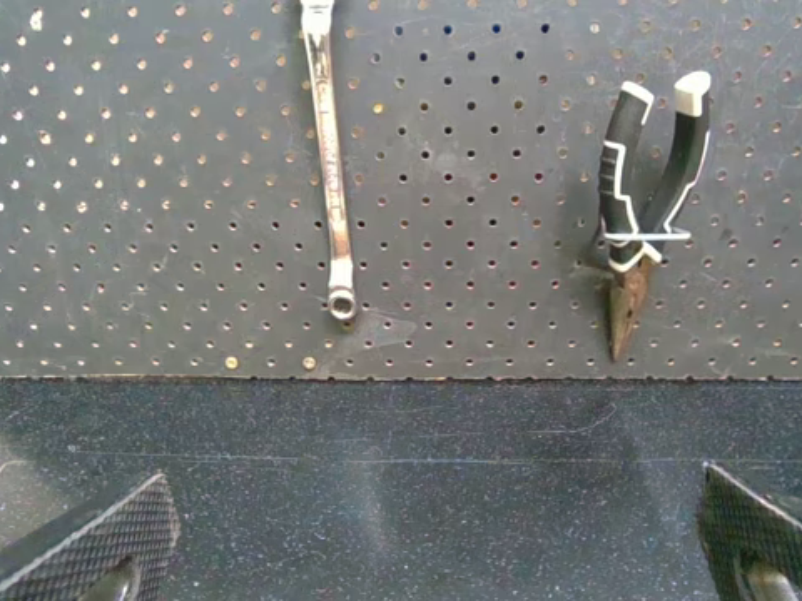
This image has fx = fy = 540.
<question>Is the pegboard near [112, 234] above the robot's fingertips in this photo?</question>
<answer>Yes.</answer>
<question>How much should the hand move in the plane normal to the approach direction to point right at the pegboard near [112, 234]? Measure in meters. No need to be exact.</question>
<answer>Aligning the claw with the pegboard near [112, 234] in the tool frame takes 0.21 meters to the left and 0.04 meters down.</answer>
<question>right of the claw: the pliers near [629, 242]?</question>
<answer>yes</answer>
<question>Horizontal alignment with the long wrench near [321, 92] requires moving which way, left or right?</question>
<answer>Looks like left.</answer>
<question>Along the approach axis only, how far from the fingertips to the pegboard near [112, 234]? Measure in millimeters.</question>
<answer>235 millimeters more.</answer>
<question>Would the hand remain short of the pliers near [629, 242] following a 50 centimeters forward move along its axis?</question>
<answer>no</answer>
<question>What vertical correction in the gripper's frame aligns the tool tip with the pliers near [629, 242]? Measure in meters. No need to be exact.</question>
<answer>The up/down offset of the pliers near [629, 242] from the tool axis, in the tool frame, is 0.03 meters down.</answer>
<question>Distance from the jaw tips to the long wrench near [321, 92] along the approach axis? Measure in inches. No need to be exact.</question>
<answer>9 inches from the fingertips.</answer>
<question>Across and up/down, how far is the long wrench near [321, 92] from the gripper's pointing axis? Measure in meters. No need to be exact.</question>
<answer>Move 0.07 meters to the left and 0.05 meters up.</answer>
